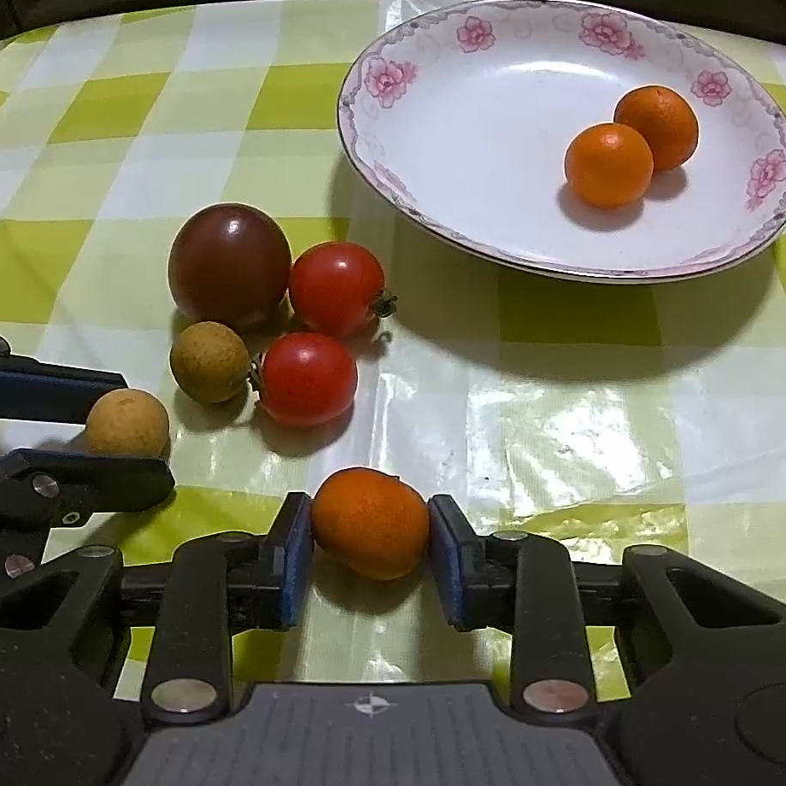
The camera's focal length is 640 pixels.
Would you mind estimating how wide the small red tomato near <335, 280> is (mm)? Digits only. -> 31
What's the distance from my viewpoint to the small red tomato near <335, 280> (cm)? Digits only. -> 19.1
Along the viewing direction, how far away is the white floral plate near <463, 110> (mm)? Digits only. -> 256
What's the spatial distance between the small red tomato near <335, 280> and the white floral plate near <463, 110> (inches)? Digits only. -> 4.6
